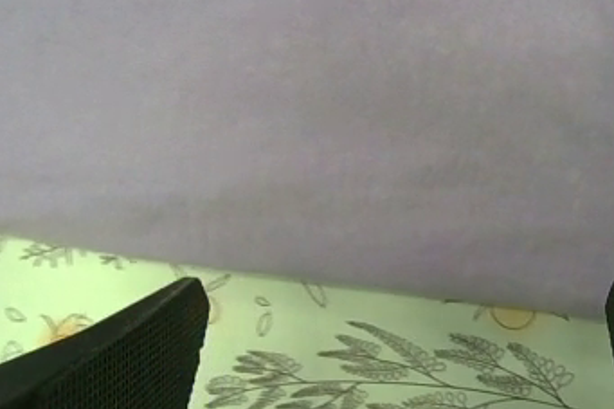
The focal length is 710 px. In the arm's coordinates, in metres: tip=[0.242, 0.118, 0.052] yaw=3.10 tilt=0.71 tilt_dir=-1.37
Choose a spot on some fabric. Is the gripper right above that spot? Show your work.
Fabric: pixel (469, 31)
Spot straight below the gripper: (437, 247)
Error right in the image: about 0.008 m
Error up in the image: about 0.055 m
Image right, in the arm's axes = (cos(yaw), sin(yaw)) = (cos(3.10), sin(3.10)) = (-0.999, 0.042)
Image up, in the arm's axes = (-sin(yaw), cos(yaw)) = (-0.042, -0.999)
Move = error right * image right + error up * image up = 0.008 * (-0.999, 0.042) + 0.055 * (-0.042, -0.999) = (-0.010, -0.055) m
New position = tip + move = (0.242, 0.118) + (-0.010, -0.055) = (0.232, 0.063) m
Length of the move = sqrt((-0.010)^2 + (-0.055)^2) = 0.056 m
Lined up (within 0.02 m)? 0.056 >= 0.02, so no
